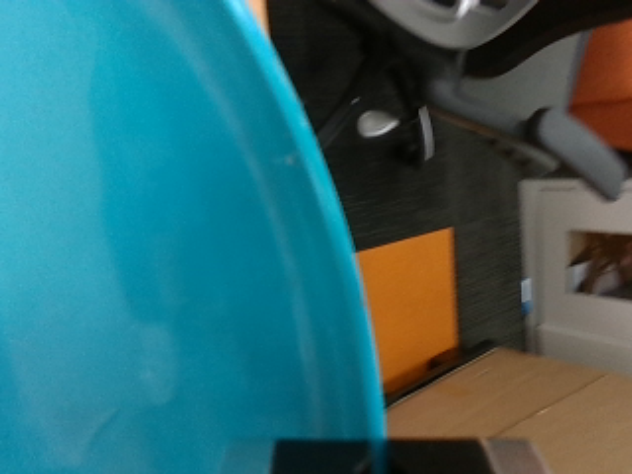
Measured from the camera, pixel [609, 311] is 174 centimeters away.
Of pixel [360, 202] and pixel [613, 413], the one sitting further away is pixel [360, 202].
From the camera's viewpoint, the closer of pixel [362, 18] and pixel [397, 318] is pixel [362, 18].
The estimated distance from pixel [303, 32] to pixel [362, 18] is 14 centimeters.
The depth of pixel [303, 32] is 132 centimeters.
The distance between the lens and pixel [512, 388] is 143 centimeters.
